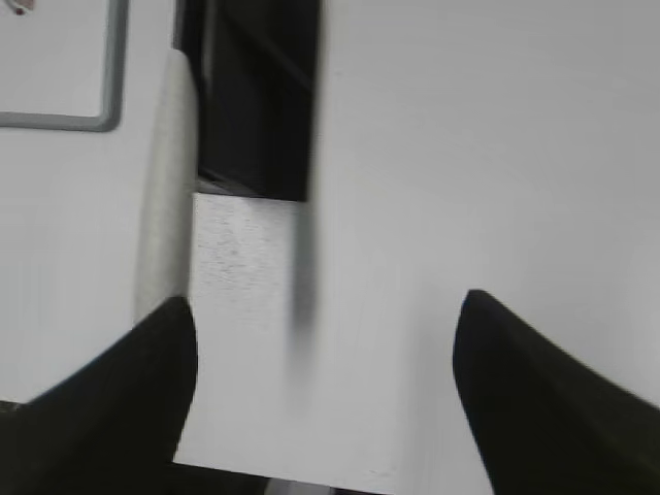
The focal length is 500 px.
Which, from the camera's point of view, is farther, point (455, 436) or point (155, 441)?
point (455, 436)

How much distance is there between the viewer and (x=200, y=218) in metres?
0.35

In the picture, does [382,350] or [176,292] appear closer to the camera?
[176,292]

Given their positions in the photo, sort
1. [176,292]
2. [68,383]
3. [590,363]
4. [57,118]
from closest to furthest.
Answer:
[68,383] → [176,292] → [590,363] → [57,118]

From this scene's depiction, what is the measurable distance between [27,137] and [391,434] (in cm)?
32.8

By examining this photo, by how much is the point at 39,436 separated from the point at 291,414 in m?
0.29

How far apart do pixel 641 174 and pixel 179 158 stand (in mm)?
288

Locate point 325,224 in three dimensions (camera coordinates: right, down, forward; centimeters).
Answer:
(-0.5, -0.3, 34.4)

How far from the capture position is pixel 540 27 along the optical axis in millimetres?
339

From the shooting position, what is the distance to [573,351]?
327 millimetres

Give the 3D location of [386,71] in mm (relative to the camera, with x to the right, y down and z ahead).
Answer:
(37, -107, 346)

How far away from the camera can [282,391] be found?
342 mm

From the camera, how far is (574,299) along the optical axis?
328 mm

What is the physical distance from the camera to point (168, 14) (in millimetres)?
362

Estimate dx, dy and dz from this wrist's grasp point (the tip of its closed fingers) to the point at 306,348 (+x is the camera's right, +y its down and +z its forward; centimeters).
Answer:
(-1.6, 5.5, 22.1)

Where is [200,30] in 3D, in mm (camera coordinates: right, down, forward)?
(-58, -88, 226)

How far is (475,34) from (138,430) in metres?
0.33

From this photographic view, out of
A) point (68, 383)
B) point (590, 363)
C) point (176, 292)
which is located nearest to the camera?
point (68, 383)

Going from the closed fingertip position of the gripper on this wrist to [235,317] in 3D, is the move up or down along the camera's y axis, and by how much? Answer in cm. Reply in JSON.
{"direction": "down", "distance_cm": 3.5}

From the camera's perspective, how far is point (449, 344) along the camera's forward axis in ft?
1.09

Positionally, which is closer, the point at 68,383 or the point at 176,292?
the point at 68,383

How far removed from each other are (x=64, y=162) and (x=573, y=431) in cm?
37.6

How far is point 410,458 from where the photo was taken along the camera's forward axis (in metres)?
0.33

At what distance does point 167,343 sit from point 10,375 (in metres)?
0.33

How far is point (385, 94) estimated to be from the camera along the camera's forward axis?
1.134ft

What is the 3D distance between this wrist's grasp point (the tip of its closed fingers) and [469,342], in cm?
3.3

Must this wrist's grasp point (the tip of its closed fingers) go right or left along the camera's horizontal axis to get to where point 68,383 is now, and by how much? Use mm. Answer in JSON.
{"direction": "left", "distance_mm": 41}
